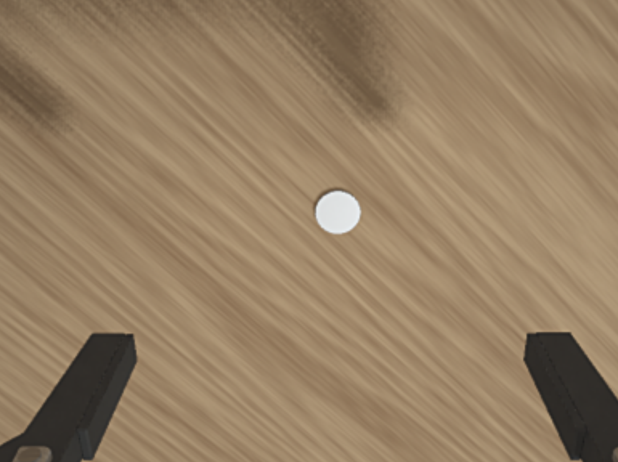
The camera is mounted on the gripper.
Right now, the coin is ninety millimetres from the gripper tips.
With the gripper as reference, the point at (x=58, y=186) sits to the left.
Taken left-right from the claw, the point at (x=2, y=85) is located one hundred twenty-six millimetres to the left.
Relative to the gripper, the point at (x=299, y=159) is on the left.
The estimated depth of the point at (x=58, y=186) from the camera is two hundred sixty-three millimetres.
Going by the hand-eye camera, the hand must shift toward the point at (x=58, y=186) up.
